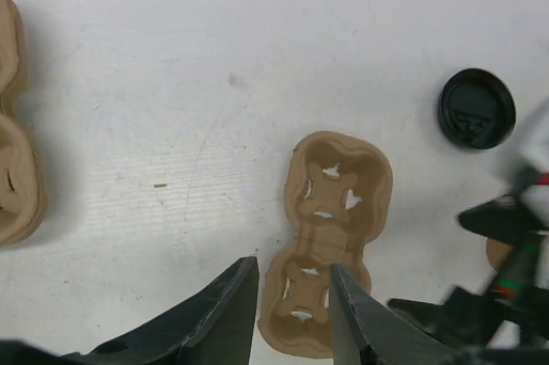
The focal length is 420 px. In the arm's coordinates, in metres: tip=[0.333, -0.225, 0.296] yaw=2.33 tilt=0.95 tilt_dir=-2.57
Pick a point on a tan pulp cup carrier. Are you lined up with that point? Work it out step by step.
Tan pulp cup carrier: at (4, 187)
Spot straight below the gripper: (233, 248)
Offset right in the image: about -0.194 m
Offset up in the image: about 0.052 m
Image right, in the arm's axes = (cos(yaw), sin(yaw)) = (cos(2.33), sin(2.33)) = (-0.688, 0.725)
Image up, in the arm's axes = (-sin(yaw), cos(yaw)) = (-0.725, -0.688)
Move = offset right * image right + offset up * image up = -0.194 * (-0.688, 0.725) + 0.052 * (-0.725, -0.688) = (0.096, -0.176) m
Target = tip + move = (0.333, -0.225) + (0.096, -0.176) = (0.429, -0.401) m
Distance to move = sqrt(0.096^2 + (-0.176)^2) = 0.200 m
Lined up (within 0.02 m)? 0.200 >= 0.02, so no
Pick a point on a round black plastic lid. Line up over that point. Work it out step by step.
Round black plastic lid: at (476, 112)
Spot straight below the gripper: (233, 248)
Offset right in the image: about 0.267 m
Offset up in the image: about 0.156 m
Image right, in the arm's axes = (cos(yaw), sin(yaw)) = (cos(2.33), sin(2.33)) = (-0.688, 0.725)
Image up, in the arm's axes = (-sin(yaw), cos(yaw)) = (-0.725, -0.688)
Move = offset right * image right + offset up * image up = 0.267 * (-0.688, 0.725) + 0.156 * (-0.725, -0.688) = (-0.297, 0.086) m
Target = tip + move = (0.333, -0.225) + (-0.297, 0.086) = (0.036, -0.139) m
Distance to move = sqrt((-0.297)^2 + 0.086^2) = 0.309 m
Lined up already (within 0.02 m)? 0.309 >= 0.02, so no
